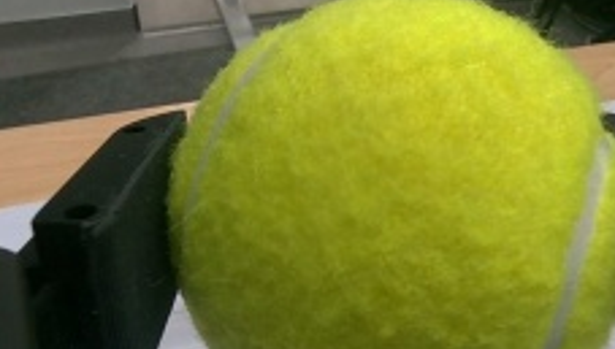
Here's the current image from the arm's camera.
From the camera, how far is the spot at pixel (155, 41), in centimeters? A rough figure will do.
170 cm
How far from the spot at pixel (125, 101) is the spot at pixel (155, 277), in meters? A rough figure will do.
1.47 m
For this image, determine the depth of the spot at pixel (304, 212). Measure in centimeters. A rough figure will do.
8 cm
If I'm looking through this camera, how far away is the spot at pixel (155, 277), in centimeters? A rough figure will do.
9 cm
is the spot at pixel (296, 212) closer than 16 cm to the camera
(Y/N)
Y
